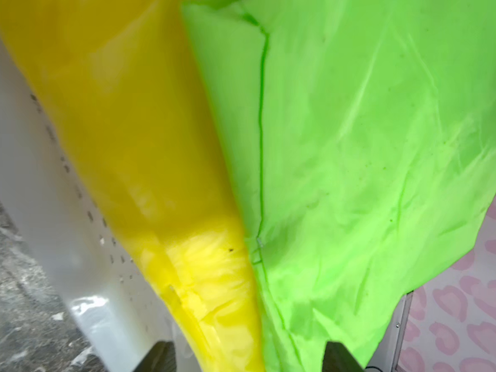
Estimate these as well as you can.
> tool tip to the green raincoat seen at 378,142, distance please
9.0 centimetres in a straight line.
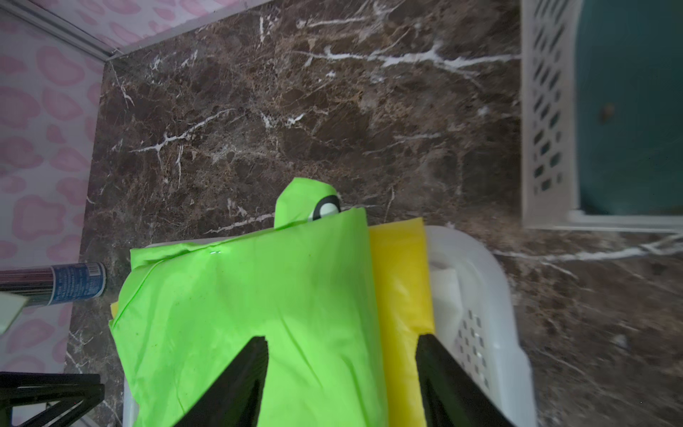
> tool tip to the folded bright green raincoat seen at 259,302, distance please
6.9 centimetres in a straight line.
